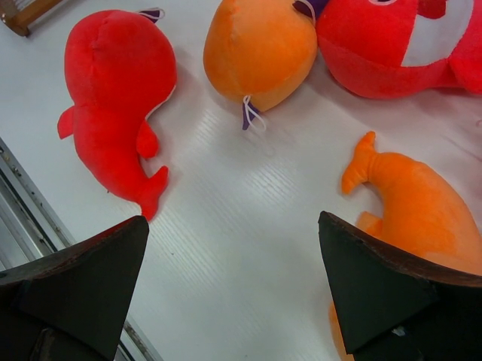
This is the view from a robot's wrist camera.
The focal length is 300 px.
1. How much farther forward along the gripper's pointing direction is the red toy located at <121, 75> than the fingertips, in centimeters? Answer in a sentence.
Along the gripper's pointing direction, the red toy located at <121, 75> lies ahead of the fingertips by 18.3 centimeters.
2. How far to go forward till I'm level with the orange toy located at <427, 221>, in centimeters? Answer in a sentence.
Only counting the approach direction, the orange toy located at <427, 221> is forward of the fingertip plane by 3.8 centimeters.
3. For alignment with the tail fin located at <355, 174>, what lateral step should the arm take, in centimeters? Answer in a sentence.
To be in line with the tail fin located at <355, 174>, the fingertips should slide 11.5 centimeters to the right.
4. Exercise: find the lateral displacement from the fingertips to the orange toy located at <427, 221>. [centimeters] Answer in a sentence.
The side-to-side move that centers the gripper on the orange toy located at <427, 221> is 14.4 centimeters to the right.
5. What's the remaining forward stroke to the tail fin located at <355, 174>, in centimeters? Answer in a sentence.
For the fingertips to be even with the tail fin located at <355, 174>, the arm must advance 10.7 centimeters.
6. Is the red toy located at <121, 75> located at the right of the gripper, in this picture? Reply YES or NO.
NO.
